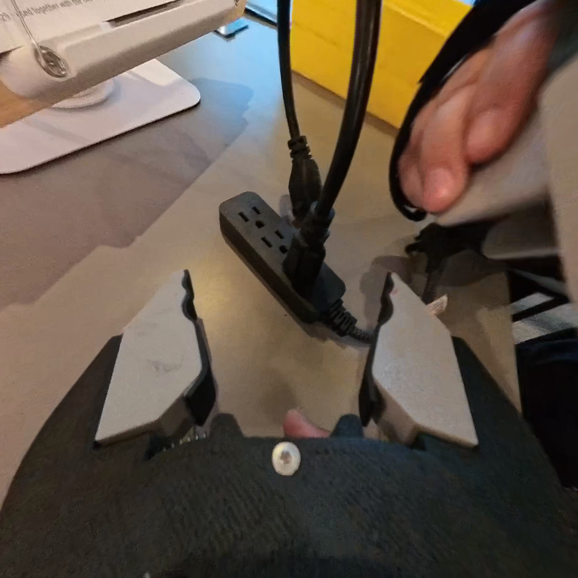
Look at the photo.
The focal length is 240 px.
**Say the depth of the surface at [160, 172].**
I'd say 0.225 meters.

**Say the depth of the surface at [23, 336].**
I'd say 0.145 meters.

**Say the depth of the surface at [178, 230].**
I'd say 0.201 meters.

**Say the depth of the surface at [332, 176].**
I'd say 0.113 meters.

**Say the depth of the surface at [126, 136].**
I'd say 0.236 meters.

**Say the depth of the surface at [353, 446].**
I'd say 0.052 meters.

